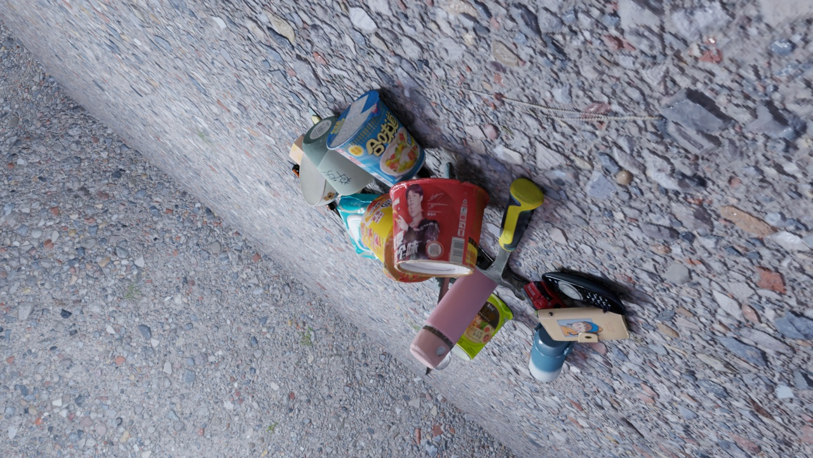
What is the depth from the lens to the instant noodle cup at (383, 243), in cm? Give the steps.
Opposite edges: (376, 197), (419, 282)
Physical size parallel to the image plane ≈ 15.7 cm
Apparent size = √((419 − 376)² + (282 − 197)²) = 95 px
Focal length ≈ 580 px
Depth = focal length × physical size ÷ apparent size = 580 × 15.7 ÷ 95 = 95.9 cm
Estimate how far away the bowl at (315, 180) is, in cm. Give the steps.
Opposite edges: (301, 159), (334, 199)
Physical size parallel to the image plane ≈ 9.4 cm
Apparent size = √((334 − 301)² + (199 − 159)²) = 52 px
Depth = focal length × physical size ÷ apparent size = 580 × 9.4 ÷ 52 = 104.8 cm
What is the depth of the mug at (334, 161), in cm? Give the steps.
Opposite edges: (315, 122), (358, 192)
Physical size parallel to the image plane ≈ 12.9 cm
Apparent size = √((358 − 315)² + (192 − 122)²) = 82 px
Depth = focal length × physical size ÷ apparent size = 580 × 12.9 ÷ 82 = 91.2 cm
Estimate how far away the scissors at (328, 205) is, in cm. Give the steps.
Opposite edges: (293, 165), (339, 216)
Physical size parallel to the image plane ≈ 15.6 cm
Apparent size = √((339 − 293)² + (216 − 165)²) = 69 px
Depth = focal length × physical size ÷ apparent size = 580 × 15.6 ÷ 69 = 131.1 cm
